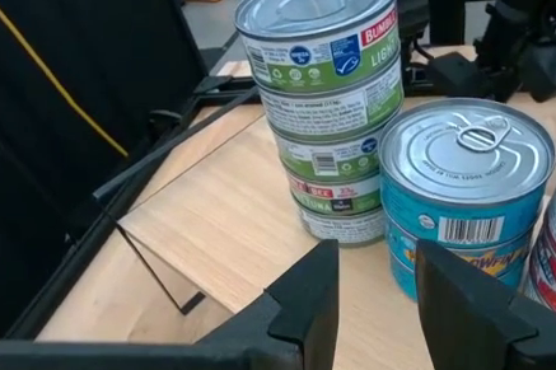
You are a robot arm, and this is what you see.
Q: In the photo, is the green-labelled tuna tin at pixel (316, 20) further right or further left than the blue-labelled salmon tin at pixel (466, 154)?
[1] right [2] left
A: 2
Q: Is the blue-labelled salmon tin at pixel (466, 154) narrow enough to fit in a gripper that opens to 20 centimetres?
[1] Yes [2] No
A: 1
Q: To get the green-labelled tuna tin at pixel (316, 20) to the blue-labelled salmon tin at pixel (466, 154), which way does it have to go in the frame: down or up?
[1] up [2] down
A: 2
